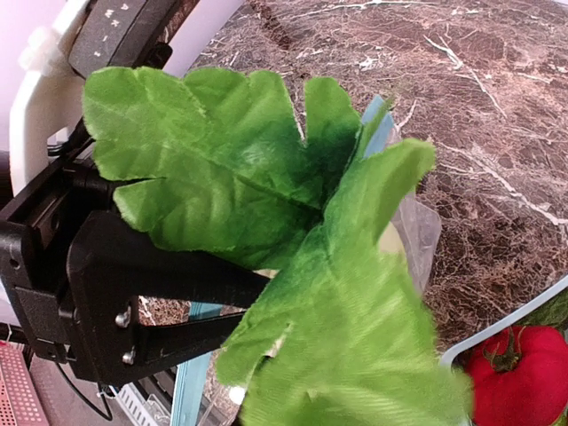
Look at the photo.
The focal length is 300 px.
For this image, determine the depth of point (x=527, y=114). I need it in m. about 0.235m
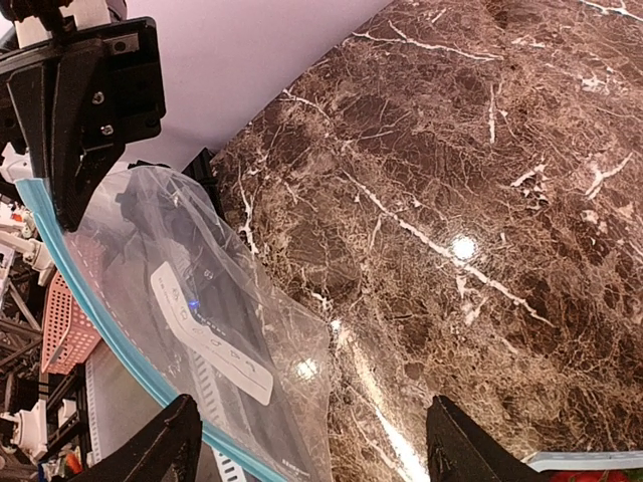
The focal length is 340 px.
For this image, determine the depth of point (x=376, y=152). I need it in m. about 0.386m
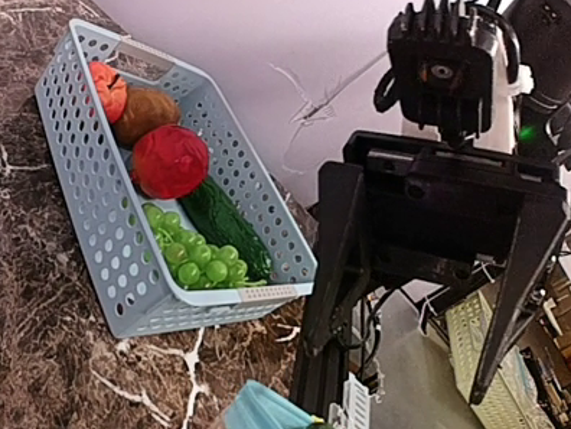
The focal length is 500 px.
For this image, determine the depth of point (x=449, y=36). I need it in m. about 0.143m
